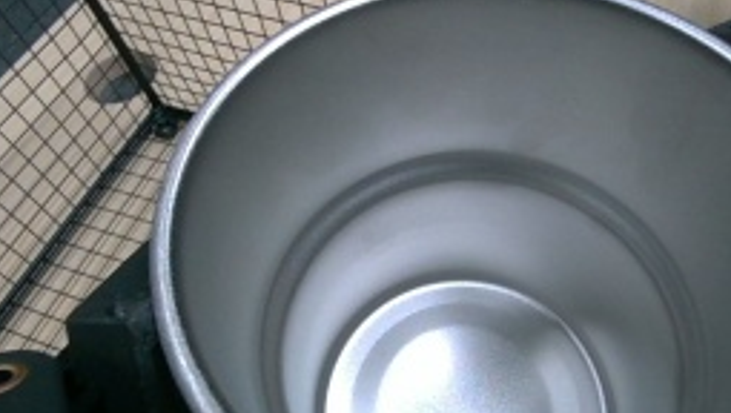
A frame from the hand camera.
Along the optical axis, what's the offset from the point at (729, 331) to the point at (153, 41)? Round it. about 39 cm
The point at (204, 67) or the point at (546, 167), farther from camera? the point at (204, 67)
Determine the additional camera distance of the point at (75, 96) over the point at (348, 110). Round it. about 36 cm
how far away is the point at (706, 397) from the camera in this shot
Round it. about 8 cm
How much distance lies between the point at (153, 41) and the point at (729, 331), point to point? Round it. about 45 cm
